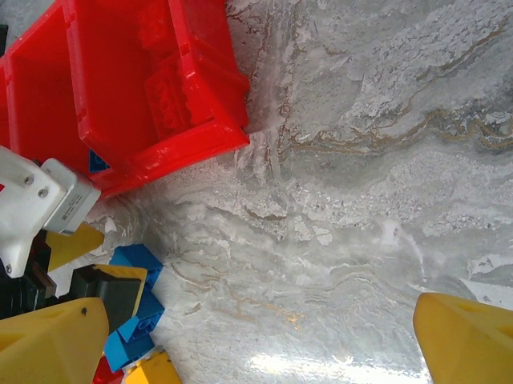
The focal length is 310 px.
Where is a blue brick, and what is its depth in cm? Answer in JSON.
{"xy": [122, 354], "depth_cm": 29.9}
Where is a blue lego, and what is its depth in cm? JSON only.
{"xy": [136, 255], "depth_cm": 31.1}
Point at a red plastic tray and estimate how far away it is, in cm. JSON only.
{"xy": [136, 82], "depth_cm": 29.5}
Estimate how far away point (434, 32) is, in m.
0.197
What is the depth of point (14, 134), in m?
0.315
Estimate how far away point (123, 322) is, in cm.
25.1
